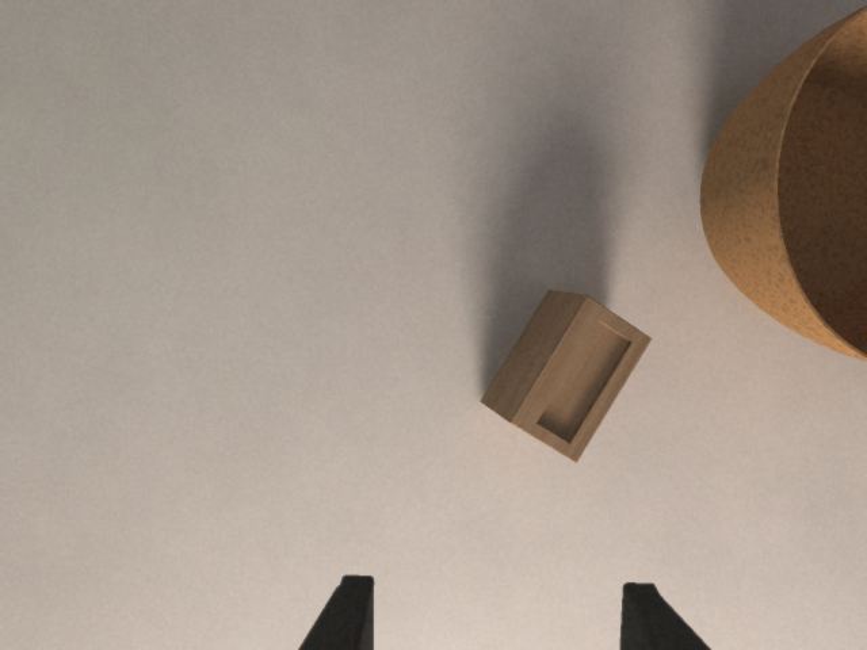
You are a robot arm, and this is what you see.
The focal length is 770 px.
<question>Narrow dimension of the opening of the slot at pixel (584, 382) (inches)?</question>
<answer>0.8</answer>
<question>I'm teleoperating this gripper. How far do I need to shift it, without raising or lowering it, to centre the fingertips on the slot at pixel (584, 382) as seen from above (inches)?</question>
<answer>3.9</answer>
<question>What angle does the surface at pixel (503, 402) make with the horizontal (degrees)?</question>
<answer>90</answer>
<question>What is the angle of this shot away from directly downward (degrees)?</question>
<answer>13</answer>
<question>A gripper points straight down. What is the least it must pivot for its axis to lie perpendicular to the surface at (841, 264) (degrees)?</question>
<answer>0</answer>
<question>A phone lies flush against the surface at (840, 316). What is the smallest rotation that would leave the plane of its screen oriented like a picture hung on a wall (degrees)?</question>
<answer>21</answer>
